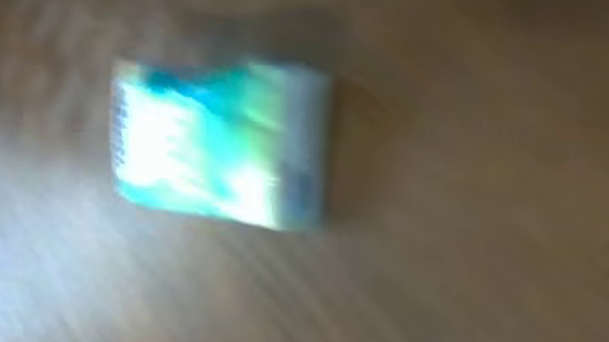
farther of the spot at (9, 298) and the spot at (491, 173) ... spot at (9, 298)
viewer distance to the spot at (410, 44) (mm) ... 189
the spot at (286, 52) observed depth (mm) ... 216
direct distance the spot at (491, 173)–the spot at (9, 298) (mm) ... 250
